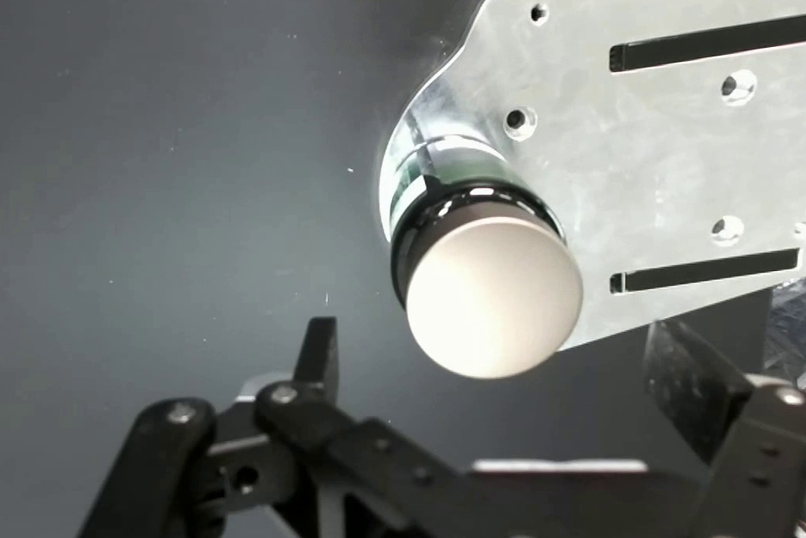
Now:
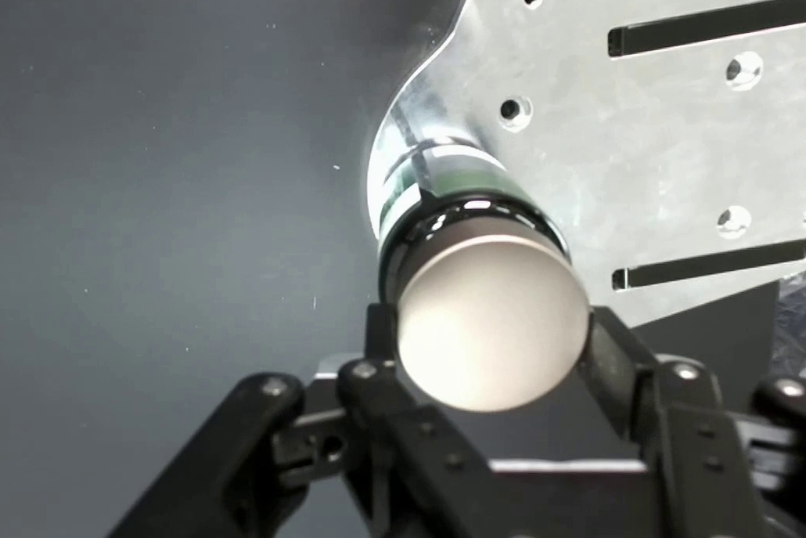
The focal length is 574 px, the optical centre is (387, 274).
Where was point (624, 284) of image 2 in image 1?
[622, 288]
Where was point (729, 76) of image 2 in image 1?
[725, 92]
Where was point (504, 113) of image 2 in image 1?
[510, 123]
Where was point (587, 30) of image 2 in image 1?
[590, 46]
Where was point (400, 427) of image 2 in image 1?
on the gripper
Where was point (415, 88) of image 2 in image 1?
[426, 97]
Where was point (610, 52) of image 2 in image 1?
[611, 68]
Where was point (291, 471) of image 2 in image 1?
on the gripper
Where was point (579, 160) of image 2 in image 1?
[580, 169]
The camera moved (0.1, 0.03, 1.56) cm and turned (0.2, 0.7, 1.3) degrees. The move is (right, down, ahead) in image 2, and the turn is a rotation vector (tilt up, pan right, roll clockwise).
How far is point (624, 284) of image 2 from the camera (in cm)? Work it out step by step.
Same point in image 1: (622, 288)
Lens distortion: small
Without the rotation = (622, 288) rotated by (-0.2, -0.7, -1.3) degrees = (614, 285)
Shift in x = 614 - 624 = -10 px
Pixels from centre = 614 - 387 = 227 px
Depth = (focal length * move right - pixels from centre * move ahead) / shift = (574 * 0.1 - 227 * 1.56) / (-10) = (57.4 - 354.12) / (-10) = -296.72 / (-10) = 29.7 cm
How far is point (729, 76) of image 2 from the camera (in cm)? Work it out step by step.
Same point in image 1: (725, 92)
Lens distortion: small
Without the rotation = (725, 92) rotated by (-0.2, -0.7, -1.3) degrees = (711, 88)
Shift in x = 711 - 729 = -18 px
Pixels from centre = 711 - 387 = 324 px
Depth = (focal length * move right - pixels from centre * move ahead) / shift = (574 * 0.1 - 324 * 1.56) / (-18) = (57.4 - 505.44) / (-18) = -448.04 / (-18) = 24.9 cm
